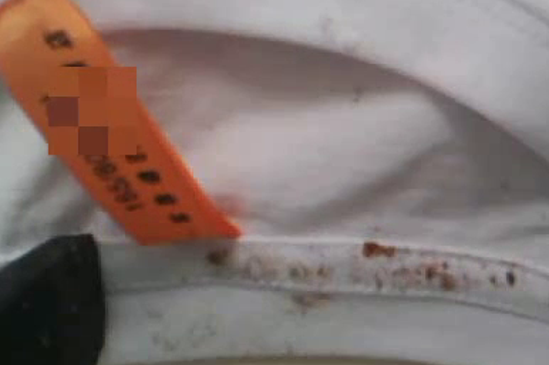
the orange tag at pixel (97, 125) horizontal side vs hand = left
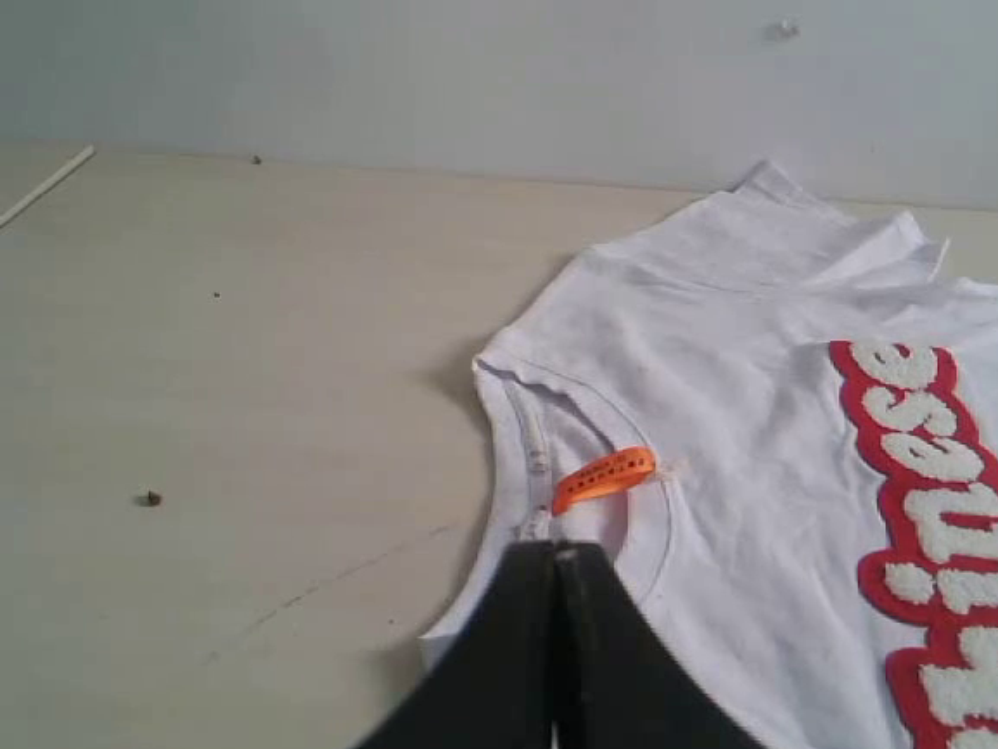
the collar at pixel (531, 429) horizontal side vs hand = left
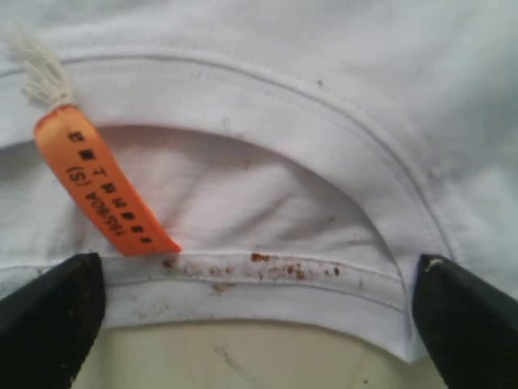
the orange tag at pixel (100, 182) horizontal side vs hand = left
